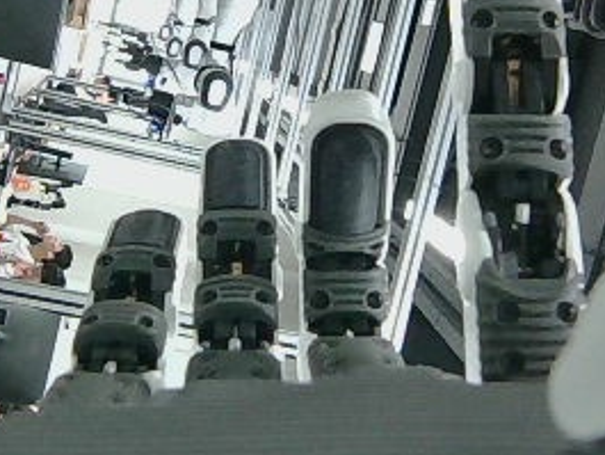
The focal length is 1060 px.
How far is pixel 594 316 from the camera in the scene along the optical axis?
0.304ft

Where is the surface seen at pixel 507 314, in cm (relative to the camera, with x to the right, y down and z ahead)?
(3.4, 1.4, 18.0)

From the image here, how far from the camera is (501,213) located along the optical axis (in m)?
0.18

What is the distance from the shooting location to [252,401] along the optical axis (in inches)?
4.47

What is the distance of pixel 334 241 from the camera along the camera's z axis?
23.0 cm

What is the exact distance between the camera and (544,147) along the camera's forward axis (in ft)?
0.60

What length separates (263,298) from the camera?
0.23 meters

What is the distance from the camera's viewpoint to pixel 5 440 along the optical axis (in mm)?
103

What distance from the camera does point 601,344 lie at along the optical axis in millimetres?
91

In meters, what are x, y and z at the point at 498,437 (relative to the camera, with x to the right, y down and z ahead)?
(0.019, 0.020, 0.106)

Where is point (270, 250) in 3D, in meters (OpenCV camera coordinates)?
(-0.007, 0.005, 0.243)

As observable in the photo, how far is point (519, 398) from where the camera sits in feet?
0.37
